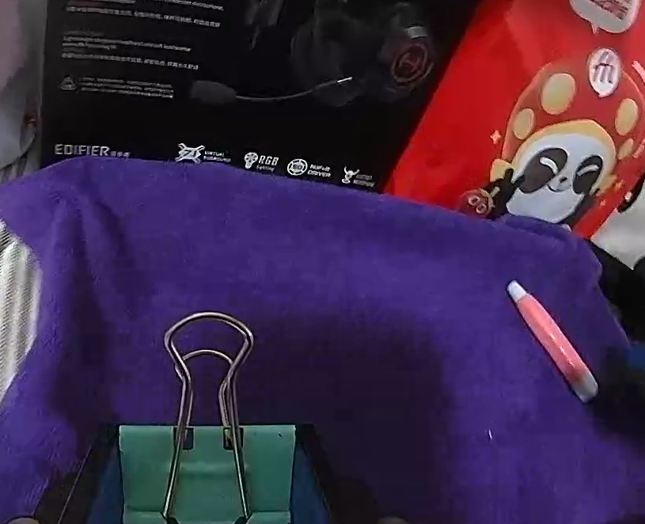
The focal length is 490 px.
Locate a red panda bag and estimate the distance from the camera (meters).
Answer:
[578, 57], 0.252 meters

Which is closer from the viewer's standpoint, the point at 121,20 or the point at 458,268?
the point at 121,20

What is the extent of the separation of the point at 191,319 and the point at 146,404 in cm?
4.4

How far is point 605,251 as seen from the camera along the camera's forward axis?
39.0 centimetres

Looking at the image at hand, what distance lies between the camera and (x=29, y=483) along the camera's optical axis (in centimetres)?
9.5

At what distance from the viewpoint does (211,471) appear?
102mm

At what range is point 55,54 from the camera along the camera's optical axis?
0.182 metres

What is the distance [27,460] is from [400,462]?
0.143m

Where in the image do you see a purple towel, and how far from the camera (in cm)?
(333, 302), 23.3 cm

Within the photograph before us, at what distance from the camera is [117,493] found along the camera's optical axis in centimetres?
9.1

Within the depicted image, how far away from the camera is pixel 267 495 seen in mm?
105

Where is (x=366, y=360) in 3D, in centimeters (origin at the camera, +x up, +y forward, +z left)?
(-4.4, 21.7, -2.0)

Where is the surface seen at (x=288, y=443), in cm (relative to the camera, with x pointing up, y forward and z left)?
(-4.1, 10.6, 0.7)

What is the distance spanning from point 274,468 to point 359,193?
0.167m

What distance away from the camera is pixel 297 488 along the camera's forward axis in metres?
0.100

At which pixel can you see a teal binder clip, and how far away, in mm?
[202, 480], 102 mm

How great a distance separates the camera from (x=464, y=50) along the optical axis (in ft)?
0.807

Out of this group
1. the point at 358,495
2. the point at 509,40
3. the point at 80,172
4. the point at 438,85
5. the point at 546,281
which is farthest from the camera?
the point at 546,281

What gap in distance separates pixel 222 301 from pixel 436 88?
0.564ft

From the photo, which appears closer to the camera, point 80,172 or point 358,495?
point 358,495
